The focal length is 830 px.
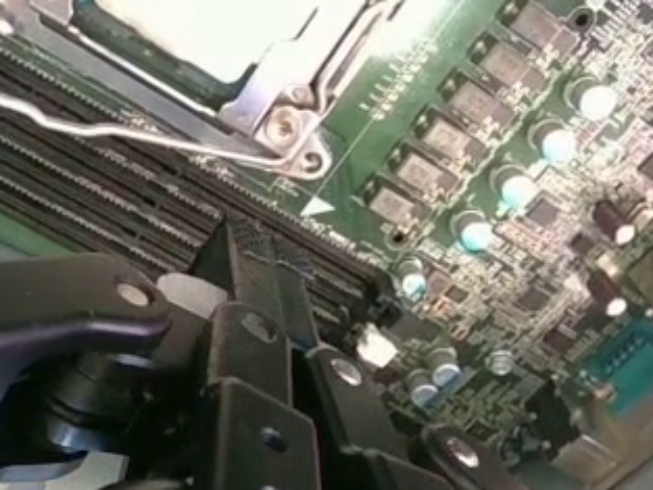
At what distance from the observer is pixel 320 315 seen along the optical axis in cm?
22.9

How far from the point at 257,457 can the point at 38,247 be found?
14.7cm

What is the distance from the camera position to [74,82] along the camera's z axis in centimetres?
19.5

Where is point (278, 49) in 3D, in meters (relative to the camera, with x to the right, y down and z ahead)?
(-0.011, -0.044, 0.190)

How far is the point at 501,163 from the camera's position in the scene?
0.217 metres

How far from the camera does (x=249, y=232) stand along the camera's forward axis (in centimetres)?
15.8

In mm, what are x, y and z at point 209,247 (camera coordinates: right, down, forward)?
(-22, 0, 156)

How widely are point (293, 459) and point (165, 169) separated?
0.423ft

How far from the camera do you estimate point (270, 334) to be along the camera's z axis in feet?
0.398

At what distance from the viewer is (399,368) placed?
9.65 inches

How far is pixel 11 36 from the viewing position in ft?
0.616

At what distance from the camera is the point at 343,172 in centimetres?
21.4

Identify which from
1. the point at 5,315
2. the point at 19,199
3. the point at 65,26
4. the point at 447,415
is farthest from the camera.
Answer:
the point at 447,415

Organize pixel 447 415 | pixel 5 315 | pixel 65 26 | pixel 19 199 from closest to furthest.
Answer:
pixel 5 315 < pixel 65 26 < pixel 19 199 < pixel 447 415

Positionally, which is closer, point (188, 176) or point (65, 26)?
point (65, 26)

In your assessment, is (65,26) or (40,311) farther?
(65,26)

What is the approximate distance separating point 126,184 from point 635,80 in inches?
4.89

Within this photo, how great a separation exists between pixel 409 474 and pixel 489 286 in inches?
5.54

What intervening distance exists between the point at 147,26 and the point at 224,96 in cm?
2.5

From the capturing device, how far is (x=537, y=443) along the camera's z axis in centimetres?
25.8

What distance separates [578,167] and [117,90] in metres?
0.116

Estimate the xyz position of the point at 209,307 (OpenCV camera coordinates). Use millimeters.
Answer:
(-18, 10, 129)
